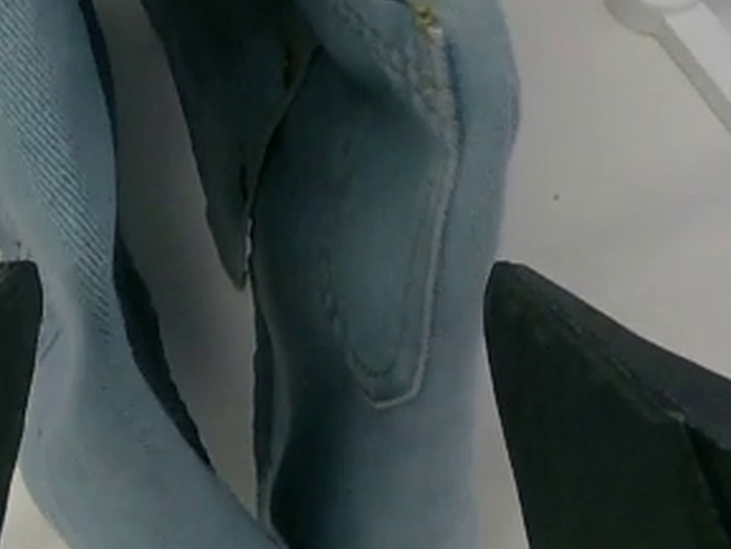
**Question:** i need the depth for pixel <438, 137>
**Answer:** about 19.2 centimetres

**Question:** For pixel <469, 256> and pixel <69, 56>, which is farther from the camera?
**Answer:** pixel <469, 256>

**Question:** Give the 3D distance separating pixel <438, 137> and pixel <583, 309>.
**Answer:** about 7.3 centimetres

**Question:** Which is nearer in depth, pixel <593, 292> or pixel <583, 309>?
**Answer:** pixel <583, 309>

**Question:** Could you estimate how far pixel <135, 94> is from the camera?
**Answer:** about 57.8 centimetres

